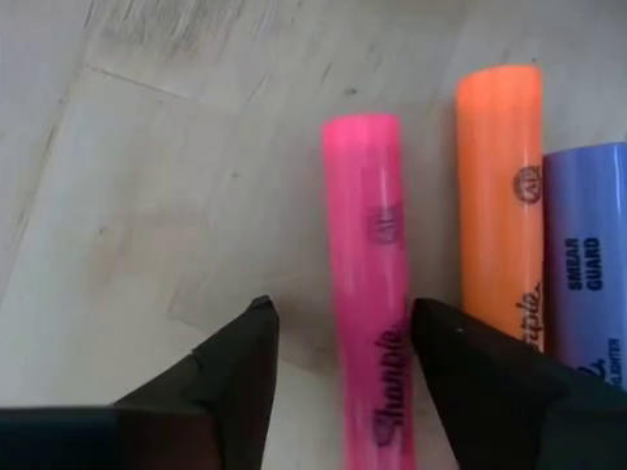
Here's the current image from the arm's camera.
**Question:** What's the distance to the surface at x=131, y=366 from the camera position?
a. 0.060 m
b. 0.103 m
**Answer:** b

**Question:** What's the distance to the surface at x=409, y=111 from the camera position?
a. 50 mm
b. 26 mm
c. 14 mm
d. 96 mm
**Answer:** d

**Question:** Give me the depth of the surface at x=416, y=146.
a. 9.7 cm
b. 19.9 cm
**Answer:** a

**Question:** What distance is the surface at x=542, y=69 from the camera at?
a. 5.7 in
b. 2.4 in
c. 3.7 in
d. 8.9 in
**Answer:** c

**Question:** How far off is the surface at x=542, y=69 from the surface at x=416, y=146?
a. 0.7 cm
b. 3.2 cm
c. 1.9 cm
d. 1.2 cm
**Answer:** b

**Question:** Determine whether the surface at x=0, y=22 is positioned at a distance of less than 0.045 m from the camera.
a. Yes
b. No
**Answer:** b

